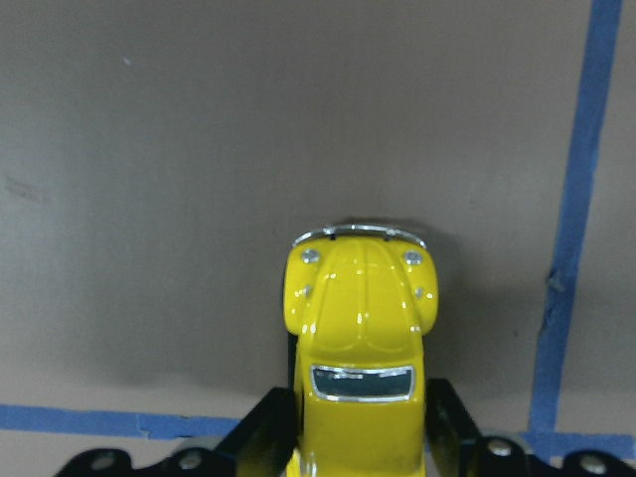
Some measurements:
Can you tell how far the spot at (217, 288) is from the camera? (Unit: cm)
16.7
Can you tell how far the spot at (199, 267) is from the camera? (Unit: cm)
16.5
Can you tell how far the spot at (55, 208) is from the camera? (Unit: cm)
16.1
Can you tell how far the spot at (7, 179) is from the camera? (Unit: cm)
15.9
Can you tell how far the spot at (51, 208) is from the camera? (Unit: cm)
16.1
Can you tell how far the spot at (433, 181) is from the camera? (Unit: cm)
16.1
